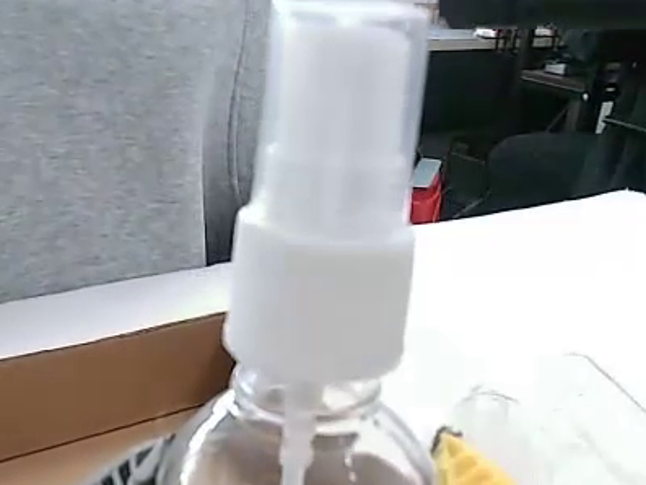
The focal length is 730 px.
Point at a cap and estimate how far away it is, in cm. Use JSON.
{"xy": [324, 233], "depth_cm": 8.3}
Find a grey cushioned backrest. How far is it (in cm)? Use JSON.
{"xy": [41, 148], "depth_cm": 45.9}
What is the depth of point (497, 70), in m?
1.951
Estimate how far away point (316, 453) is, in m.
0.096
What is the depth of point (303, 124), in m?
0.080
